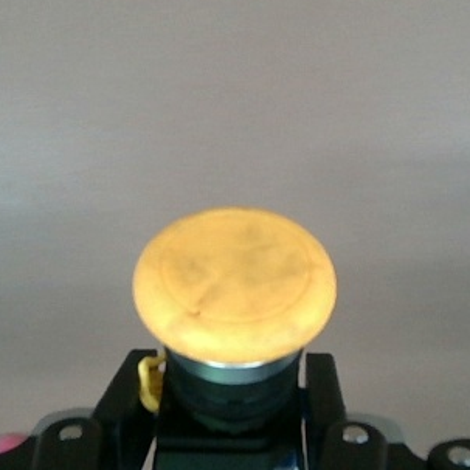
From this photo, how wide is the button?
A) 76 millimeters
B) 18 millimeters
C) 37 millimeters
C)

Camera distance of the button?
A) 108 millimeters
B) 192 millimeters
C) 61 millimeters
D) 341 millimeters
A)

